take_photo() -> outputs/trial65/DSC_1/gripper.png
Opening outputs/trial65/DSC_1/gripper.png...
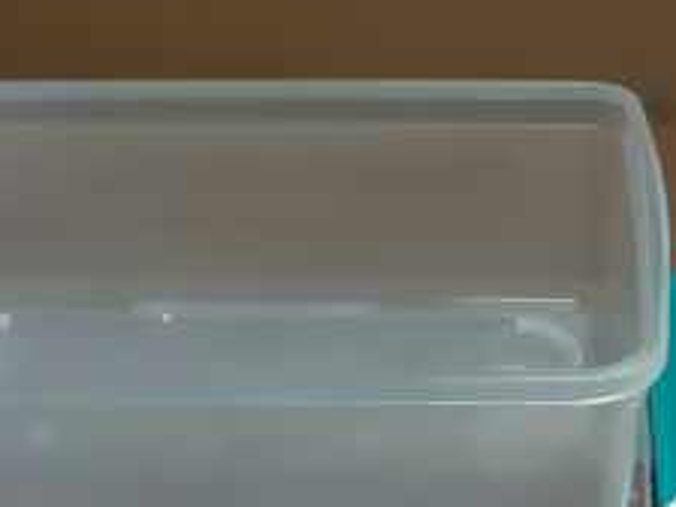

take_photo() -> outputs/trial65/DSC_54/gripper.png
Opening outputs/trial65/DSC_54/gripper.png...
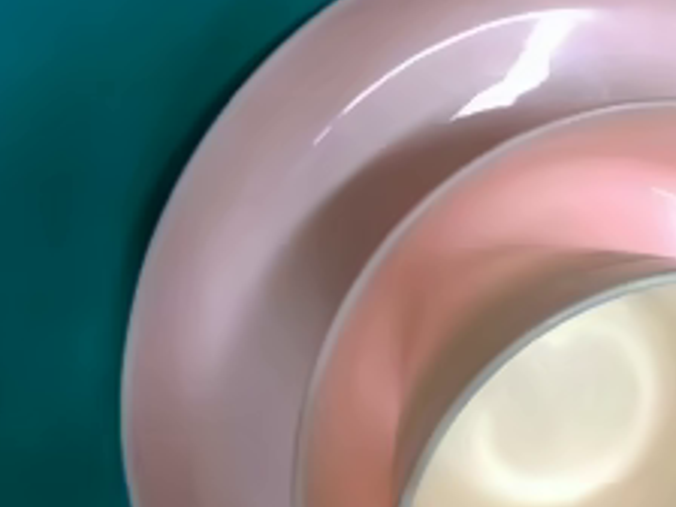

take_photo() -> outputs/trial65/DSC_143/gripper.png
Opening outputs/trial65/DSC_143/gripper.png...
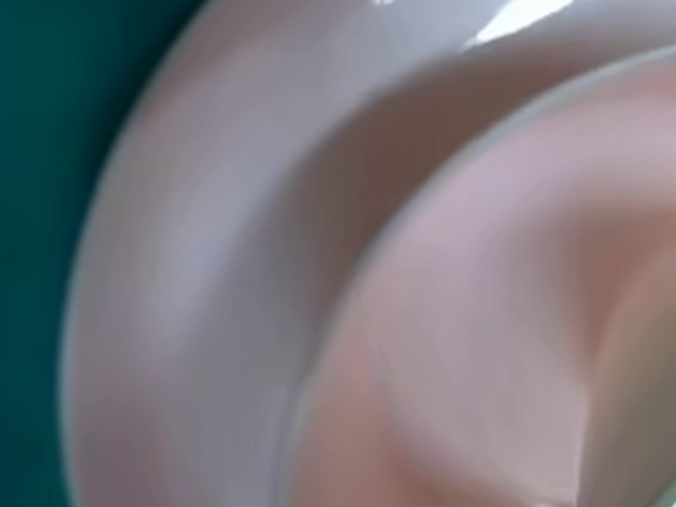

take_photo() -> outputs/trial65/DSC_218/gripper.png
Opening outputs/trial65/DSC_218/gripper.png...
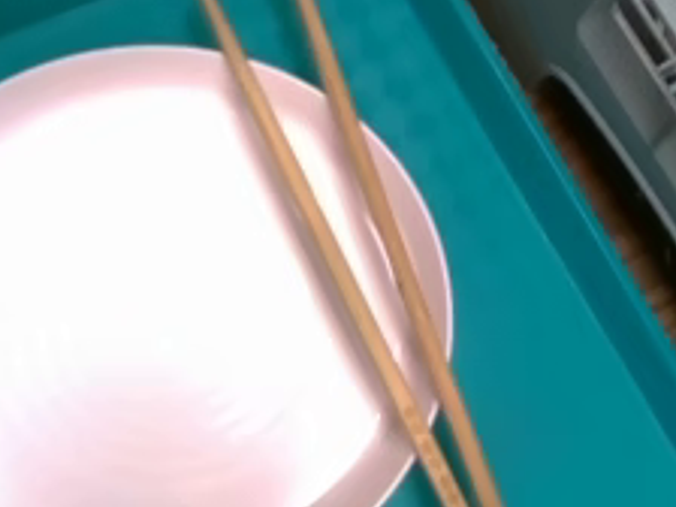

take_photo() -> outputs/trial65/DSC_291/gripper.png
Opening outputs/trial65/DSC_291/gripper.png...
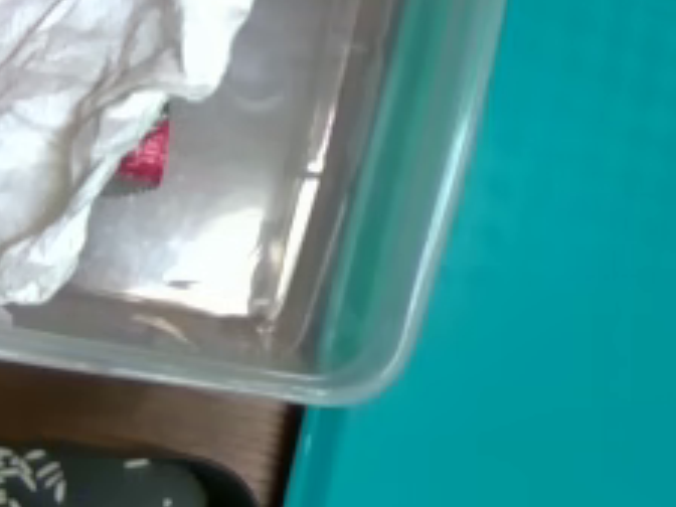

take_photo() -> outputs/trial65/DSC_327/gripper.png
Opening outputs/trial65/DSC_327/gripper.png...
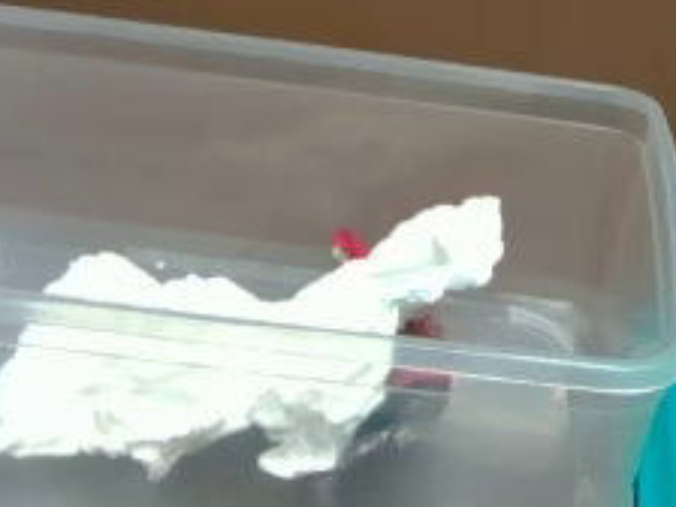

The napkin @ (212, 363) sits 0.25m from the camera.
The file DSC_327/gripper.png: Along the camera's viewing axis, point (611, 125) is 0.36m out.
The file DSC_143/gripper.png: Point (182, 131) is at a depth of 0.14m.
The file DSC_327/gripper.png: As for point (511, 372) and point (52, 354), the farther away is point (52, 354).
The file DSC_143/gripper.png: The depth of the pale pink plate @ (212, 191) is 0.15m.
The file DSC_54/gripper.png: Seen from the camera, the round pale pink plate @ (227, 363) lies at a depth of 0.19m.
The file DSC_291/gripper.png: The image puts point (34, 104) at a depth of 0.26m.
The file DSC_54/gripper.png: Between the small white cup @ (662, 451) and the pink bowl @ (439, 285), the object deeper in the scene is the small white cup.
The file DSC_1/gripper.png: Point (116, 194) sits 0.43m from the camera.
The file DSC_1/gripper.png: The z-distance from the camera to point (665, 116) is 0.58m.
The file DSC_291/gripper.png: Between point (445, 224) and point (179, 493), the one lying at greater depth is point (179, 493).
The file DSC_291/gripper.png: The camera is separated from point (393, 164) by 0.32m.
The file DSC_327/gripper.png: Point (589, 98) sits 0.36m from the camera.
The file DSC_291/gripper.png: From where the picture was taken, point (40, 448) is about 0.32m away.
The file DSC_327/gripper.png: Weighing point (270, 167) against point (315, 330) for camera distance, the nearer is point (315, 330).
